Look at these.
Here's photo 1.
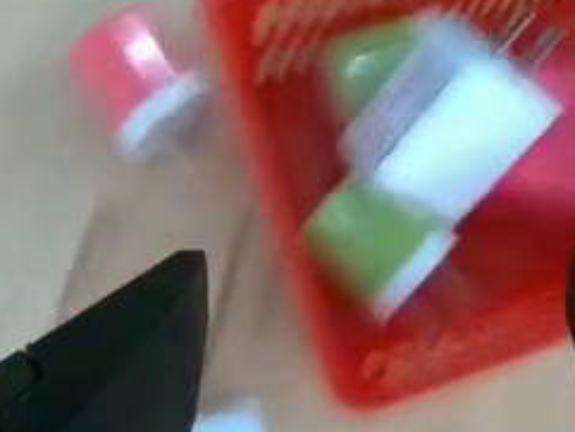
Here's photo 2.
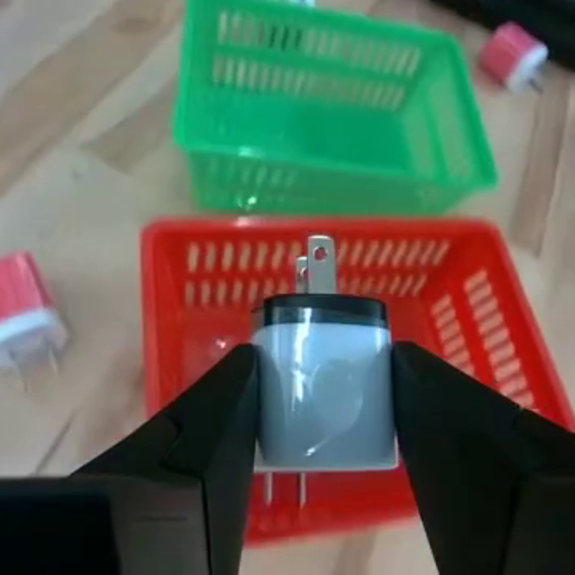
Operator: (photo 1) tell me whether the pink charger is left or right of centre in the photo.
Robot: Left.
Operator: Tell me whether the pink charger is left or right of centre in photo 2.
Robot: Right.
